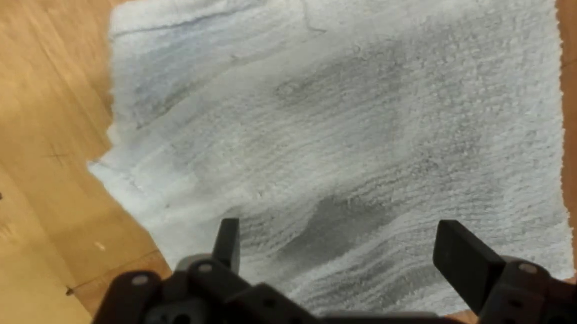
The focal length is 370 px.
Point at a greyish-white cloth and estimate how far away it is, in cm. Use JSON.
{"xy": [338, 120], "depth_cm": 17.0}
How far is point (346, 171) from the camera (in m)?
0.18
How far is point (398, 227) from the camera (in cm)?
18.6
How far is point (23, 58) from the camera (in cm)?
16.8
